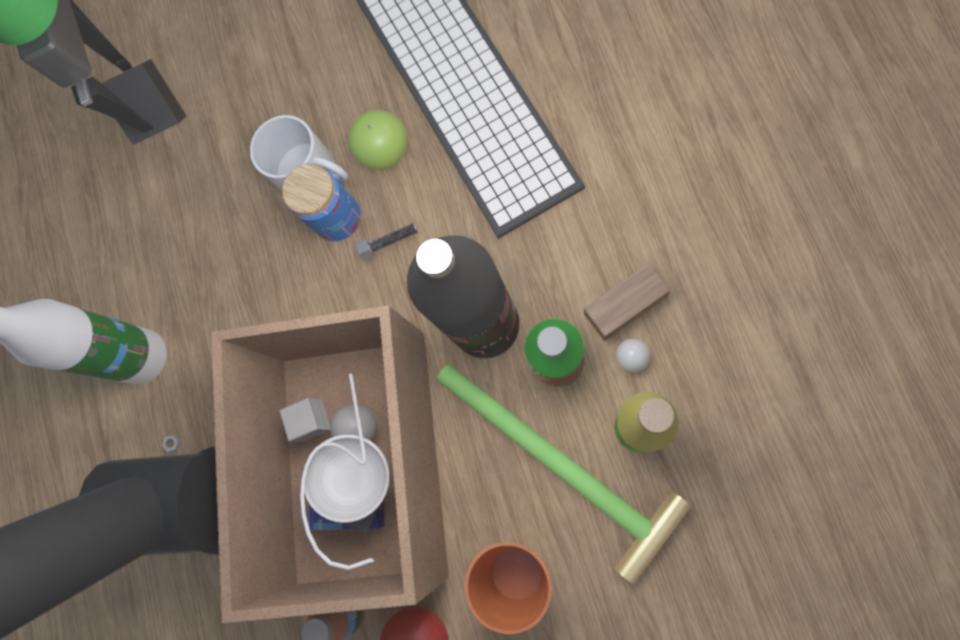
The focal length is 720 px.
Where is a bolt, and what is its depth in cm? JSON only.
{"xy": [384, 241], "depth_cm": 94.2}
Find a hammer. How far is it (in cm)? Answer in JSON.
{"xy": [577, 478], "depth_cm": 83.9}
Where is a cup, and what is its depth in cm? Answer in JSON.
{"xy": [508, 588], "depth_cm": 84.8}
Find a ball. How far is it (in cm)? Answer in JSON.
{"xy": [348, 422], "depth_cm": 85.8}
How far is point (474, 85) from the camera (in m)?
0.967
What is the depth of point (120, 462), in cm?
75.8
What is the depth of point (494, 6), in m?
1.004
